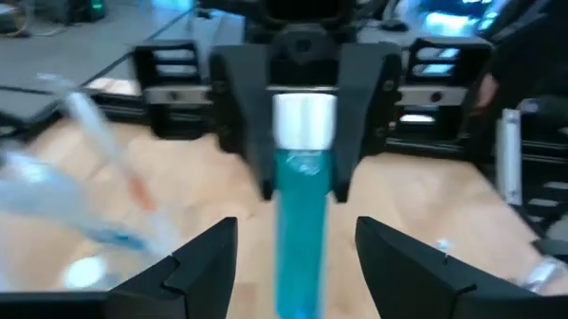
1. The small teal tube located at <300, 236> is how far from the camera?
0.111 metres.
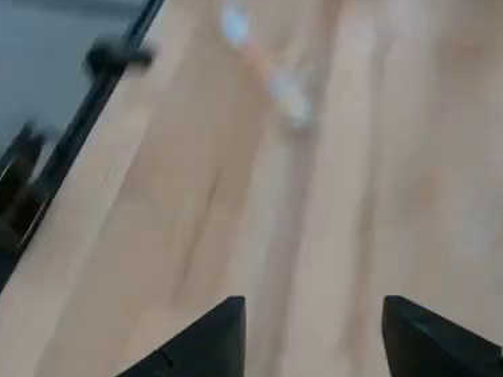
2. The toothbrush located at <268, 62> is how far from the camera?
0.404 metres.
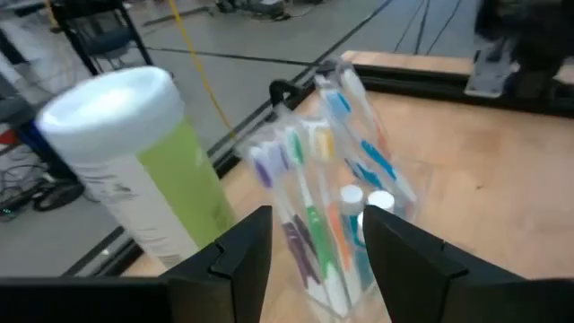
3. The bag located at <336, 187> is how far from the camera?
0.234 metres.
